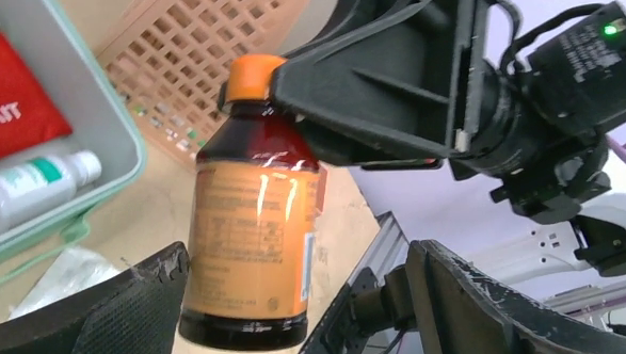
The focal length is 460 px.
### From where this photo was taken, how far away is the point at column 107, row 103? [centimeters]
41.3 cm

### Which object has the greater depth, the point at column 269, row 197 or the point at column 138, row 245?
the point at column 138, row 245

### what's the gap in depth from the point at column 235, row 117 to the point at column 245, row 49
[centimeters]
27.7 cm

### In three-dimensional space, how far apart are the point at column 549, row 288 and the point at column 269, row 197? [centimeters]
91.1 cm

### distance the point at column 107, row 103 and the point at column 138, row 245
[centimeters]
14.6 cm

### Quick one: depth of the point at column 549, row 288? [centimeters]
88.7 cm

